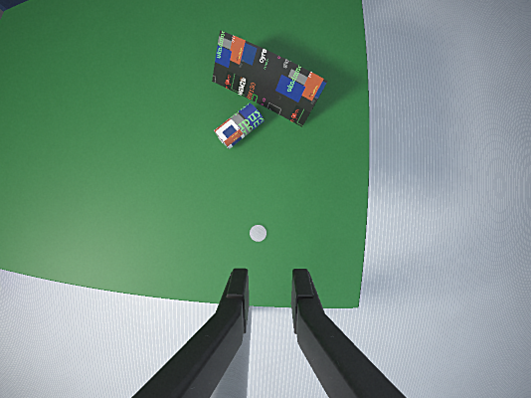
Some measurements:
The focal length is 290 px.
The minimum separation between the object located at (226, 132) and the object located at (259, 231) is 11cm.
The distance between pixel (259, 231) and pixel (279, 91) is 19cm.
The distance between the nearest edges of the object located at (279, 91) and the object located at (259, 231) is 15cm.
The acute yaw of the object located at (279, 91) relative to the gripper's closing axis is 29°.
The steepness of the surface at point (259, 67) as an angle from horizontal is 63°.
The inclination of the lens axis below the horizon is 87°.
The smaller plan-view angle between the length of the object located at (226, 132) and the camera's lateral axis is 40°.
